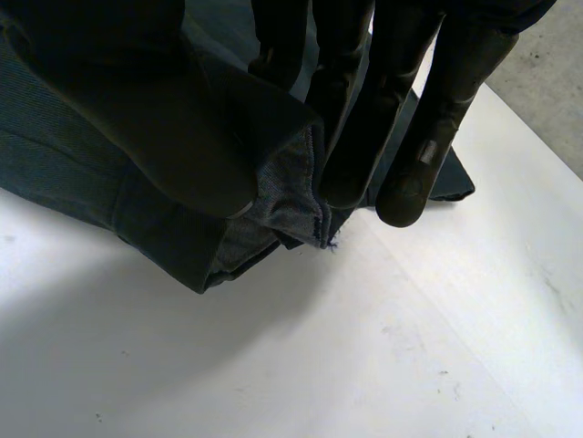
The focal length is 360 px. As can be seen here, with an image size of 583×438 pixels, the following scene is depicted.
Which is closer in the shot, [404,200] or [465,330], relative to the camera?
[404,200]

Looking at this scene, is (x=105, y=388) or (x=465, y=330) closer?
(x=105, y=388)

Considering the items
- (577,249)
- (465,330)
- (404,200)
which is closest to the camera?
(404,200)

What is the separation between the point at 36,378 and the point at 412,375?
0.573ft

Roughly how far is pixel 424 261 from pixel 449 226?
61mm

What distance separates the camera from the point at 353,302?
0.205m

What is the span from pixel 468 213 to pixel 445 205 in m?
0.030

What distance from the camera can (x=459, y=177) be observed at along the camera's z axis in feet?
1.062

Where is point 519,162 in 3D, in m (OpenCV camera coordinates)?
(0.311, -0.072, 0.479)

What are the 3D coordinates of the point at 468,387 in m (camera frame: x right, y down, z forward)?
(0.108, 0.102, 0.213)

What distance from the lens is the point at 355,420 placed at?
0.545 ft

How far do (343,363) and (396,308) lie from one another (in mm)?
58

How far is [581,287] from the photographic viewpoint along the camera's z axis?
0.358 meters

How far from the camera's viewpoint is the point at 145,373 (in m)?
0.135

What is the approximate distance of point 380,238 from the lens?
0.814 ft

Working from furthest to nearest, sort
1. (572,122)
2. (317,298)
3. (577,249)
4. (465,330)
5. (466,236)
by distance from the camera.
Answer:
1. (572,122)
2. (577,249)
3. (466,236)
4. (465,330)
5. (317,298)

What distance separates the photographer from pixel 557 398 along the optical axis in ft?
0.814

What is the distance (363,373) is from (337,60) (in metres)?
0.148

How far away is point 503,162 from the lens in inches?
17.55

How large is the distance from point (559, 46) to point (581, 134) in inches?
5.68

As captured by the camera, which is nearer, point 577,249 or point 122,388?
point 122,388

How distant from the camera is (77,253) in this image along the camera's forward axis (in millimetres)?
147

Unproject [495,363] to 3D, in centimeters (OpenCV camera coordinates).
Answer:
(13.7, 9.8, 23.6)
